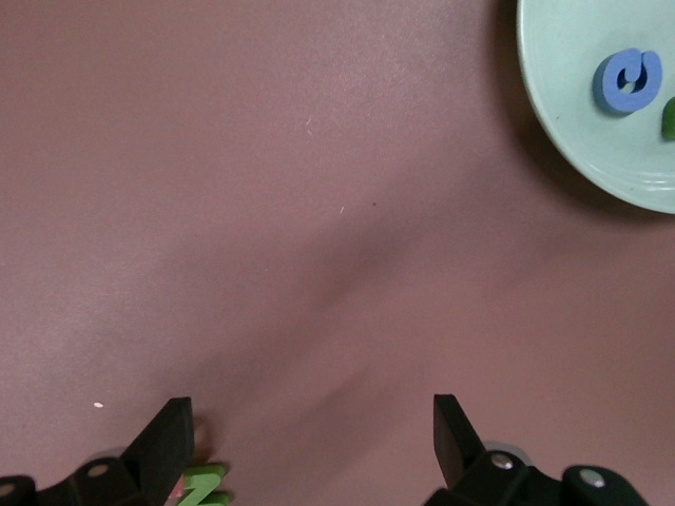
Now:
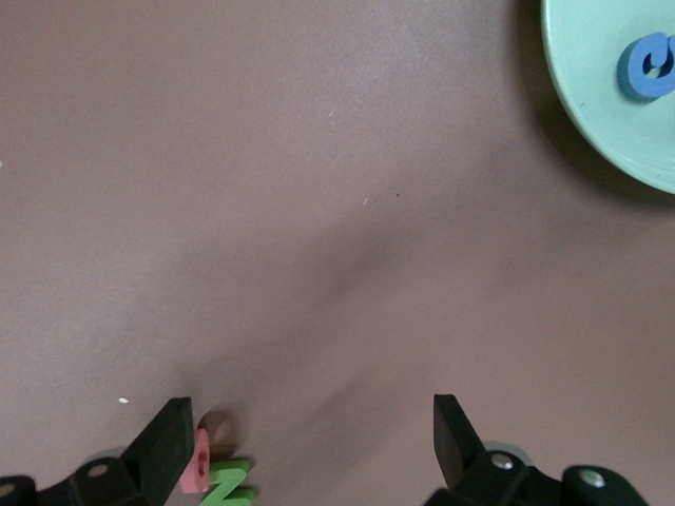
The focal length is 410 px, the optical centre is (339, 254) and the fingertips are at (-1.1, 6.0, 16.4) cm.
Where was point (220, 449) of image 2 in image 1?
[196, 454]
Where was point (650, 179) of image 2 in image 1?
[621, 194]
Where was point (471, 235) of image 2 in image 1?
[449, 245]
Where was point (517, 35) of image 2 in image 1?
[493, 46]
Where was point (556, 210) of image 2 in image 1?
[532, 221]
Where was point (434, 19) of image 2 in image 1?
[411, 30]
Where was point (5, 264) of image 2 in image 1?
out of view
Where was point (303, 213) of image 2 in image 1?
[279, 221]
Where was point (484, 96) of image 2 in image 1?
[461, 107]
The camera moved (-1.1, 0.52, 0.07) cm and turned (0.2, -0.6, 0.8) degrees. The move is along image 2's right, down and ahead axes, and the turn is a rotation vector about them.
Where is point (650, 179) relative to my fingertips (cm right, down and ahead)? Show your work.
Same point in image 1: (621, 194)
Lens distortion: small
Without the rotation = (621, 194) rotated by (-0.2, 0.6, -0.8) degrees = (626, 191)
Disparity in x = 626 - 650 = -24 px
Pixels from centre = 626 - 339 = 287 px
Depth = (focal length * move right - pixels from centre * move ahead) / disparity = (410 * (-1.1) - 287 * 0.07) / (-24) = (-451 - 20.09) / (-24) = -471.09 / (-24) = 19.6 cm
Right of the camera: about 15.1 cm
Down from the camera: about -3.6 cm
Offset = (right, down, depth) - fingertips = (15.1, -3.6, 19.6) - (-1.1, 6.0, 16.4) = (16.2, -9.6, 3.2) cm
Between the fingers? no
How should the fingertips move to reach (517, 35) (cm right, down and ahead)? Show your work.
Same point in image 1: (493, 46)
Lens distortion: small
Without the rotation = (493, 46) rotated by (-0.2, 0.6, -0.8) degrees = (495, 45)
Disparity in x = 495 - 517 = -22 px
Pixels from centre = 495 - 339 = 156 px
Depth = (focal length * move right - pixels from centre * move ahead) / disparity = (410 * (-1.1) - 156 * 0.07) / (-22) = (-451 - 10.92) / (-22) = -461.92 / (-22) = 21.0 cm
Right of the camera: about 9.2 cm
Down from the camera: about -11.4 cm
Offset = (right, down, depth) - fingertips = (9.2, -11.4, 21.0) - (-1.1, 6.0, 16.4) = (10.3, -17.4, 4.6) cm
Between the fingers? no
